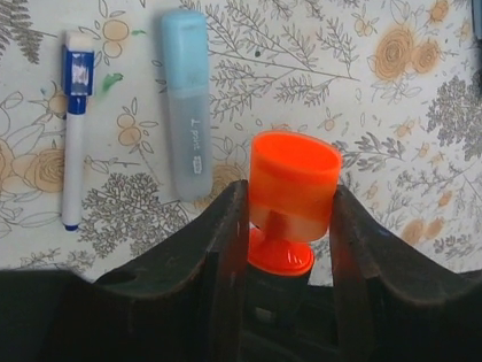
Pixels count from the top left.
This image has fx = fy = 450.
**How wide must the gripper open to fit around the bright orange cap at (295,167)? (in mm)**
26 millimetres

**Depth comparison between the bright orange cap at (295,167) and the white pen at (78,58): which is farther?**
the white pen

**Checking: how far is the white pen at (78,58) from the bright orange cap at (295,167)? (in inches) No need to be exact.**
6 inches

